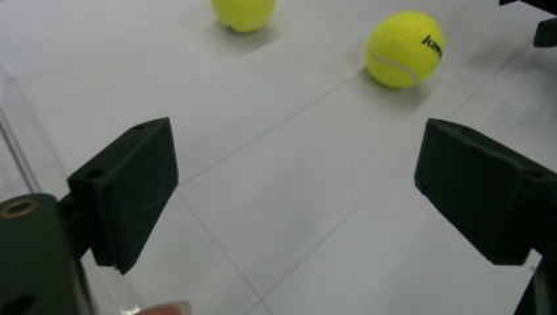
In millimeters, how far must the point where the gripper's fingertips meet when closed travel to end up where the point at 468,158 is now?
56

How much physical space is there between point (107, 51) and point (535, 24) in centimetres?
54.5

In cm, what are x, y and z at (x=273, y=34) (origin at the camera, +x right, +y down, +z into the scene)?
(-0.5, -13.4, 31.0)

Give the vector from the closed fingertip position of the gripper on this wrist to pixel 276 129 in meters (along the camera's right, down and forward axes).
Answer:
(-0.006, -0.019, 0.128)

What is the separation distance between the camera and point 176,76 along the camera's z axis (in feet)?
0.84

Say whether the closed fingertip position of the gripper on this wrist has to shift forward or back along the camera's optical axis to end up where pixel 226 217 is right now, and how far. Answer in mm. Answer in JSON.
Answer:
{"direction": "forward", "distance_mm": 81}

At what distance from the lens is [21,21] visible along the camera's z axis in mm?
281

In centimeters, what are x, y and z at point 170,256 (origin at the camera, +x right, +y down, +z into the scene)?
(-6.5, 5.9, 17.0)

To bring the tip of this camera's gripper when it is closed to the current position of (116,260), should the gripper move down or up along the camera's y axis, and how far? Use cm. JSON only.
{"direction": "down", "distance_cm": 3.0}

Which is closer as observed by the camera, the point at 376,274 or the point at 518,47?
the point at 376,274

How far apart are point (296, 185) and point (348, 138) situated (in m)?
0.07

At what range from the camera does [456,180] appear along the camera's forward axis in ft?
0.26

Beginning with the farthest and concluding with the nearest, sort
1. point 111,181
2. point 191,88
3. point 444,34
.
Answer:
point 444,34 > point 191,88 > point 111,181

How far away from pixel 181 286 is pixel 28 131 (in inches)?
6.53

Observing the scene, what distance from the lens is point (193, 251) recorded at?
0.570 feet

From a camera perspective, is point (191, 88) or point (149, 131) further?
point (191, 88)

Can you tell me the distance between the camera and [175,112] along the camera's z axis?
23.4cm

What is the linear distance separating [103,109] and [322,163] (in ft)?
0.59

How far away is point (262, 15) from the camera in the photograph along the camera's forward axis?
0.916 ft

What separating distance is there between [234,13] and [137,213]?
0.25 meters

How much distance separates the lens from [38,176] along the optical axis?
189 mm

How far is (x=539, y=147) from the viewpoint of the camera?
26.0 cm

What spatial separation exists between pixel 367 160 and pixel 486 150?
0.522ft

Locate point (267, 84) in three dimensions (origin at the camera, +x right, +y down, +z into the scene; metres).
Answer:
(-0.010, -0.068, 0.265)

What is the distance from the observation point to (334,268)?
178mm

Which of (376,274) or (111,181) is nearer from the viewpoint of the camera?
(111,181)

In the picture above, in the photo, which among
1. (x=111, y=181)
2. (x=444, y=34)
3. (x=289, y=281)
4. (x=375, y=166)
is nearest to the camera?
(x=111, y=181)
